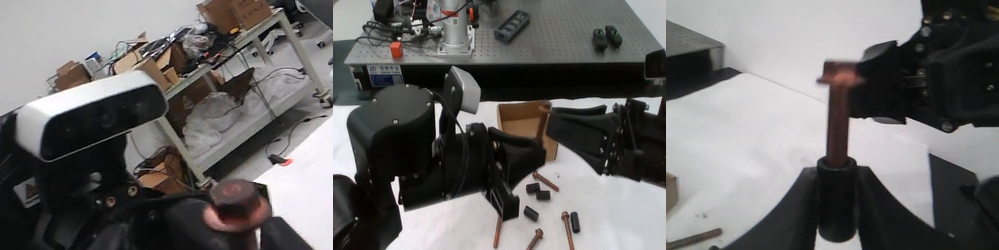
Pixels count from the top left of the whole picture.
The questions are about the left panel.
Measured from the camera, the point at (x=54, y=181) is 0.2 m away.
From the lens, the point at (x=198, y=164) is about 2.4 m away.
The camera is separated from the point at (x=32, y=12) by 3.5 m.
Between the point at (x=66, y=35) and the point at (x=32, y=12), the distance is 0.3 m.
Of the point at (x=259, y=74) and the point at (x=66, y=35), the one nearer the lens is the point at (x=259, y=74).
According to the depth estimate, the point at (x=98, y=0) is 3.6 m from the camera.
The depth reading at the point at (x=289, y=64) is 3.1 m.
